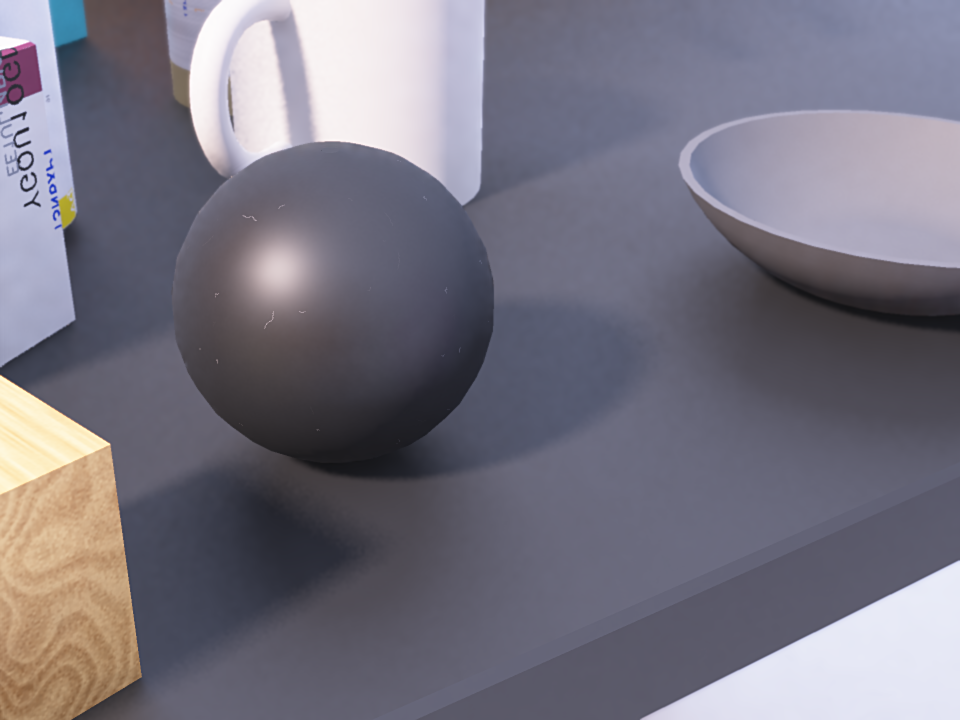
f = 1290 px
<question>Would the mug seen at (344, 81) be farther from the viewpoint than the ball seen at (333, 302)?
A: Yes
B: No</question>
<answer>A</answer>
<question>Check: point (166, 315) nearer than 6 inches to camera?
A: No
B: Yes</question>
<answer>A</answer>
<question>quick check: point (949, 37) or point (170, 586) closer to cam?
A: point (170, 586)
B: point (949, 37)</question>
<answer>A</answer>
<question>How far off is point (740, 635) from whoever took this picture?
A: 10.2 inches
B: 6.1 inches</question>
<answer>A</answer>
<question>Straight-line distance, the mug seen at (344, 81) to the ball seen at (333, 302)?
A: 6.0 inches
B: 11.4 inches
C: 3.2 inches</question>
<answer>A</answer>
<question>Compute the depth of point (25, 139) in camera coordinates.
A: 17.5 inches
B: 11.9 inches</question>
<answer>B</answer>
